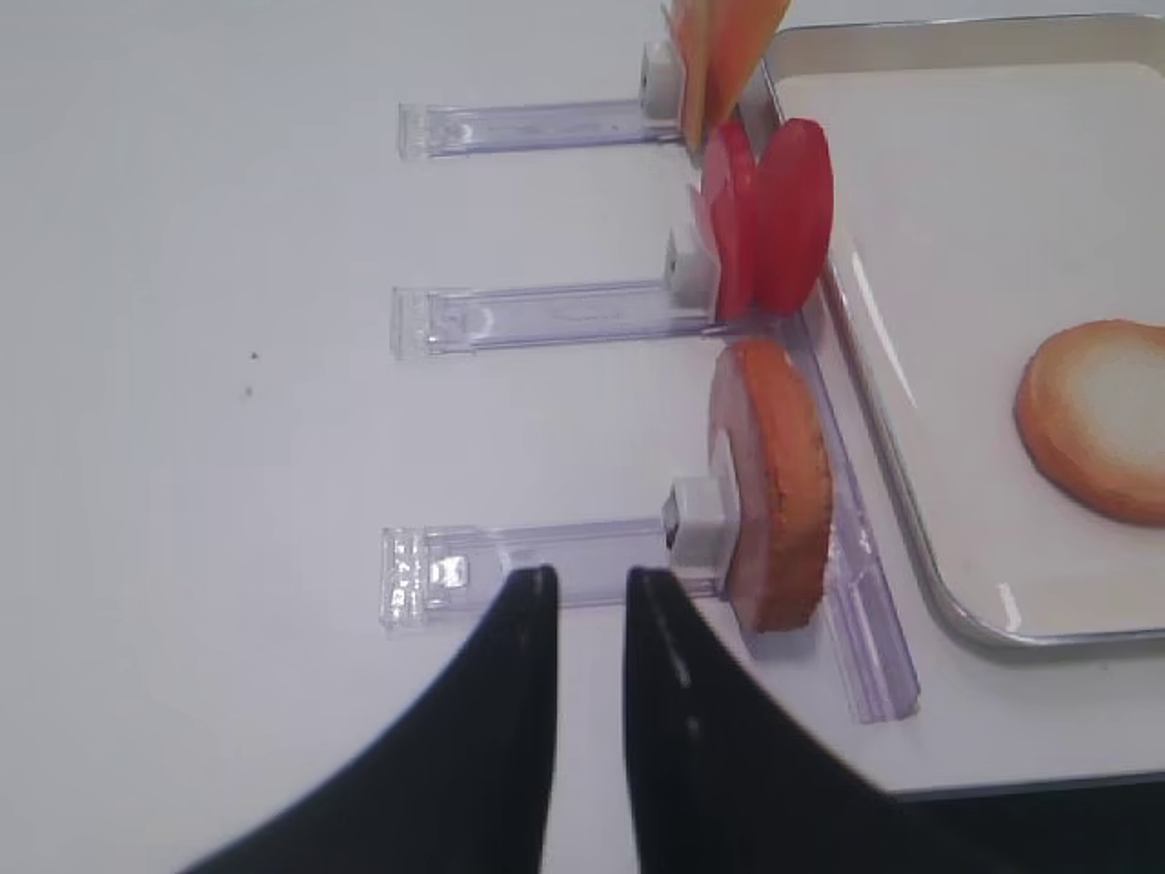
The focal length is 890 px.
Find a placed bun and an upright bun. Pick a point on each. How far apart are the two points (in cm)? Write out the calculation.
Placed bun: pixel (1104, 417), depth ≈ 34.5 cm
Upright bun: pixel (772, 481), depth ≈ 25.5 cm
Difference in the image plane ≈ 14.6 cm
Depth difference = 34.5 - 25.5 = 9.0 cm
Straight-line distance = √(difference in the image plane² + depth difference²) = √(14.6² + 9.0²) = 17.2 cm
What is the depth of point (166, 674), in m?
0.32
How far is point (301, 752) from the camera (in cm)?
30.8
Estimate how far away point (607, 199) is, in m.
0.43
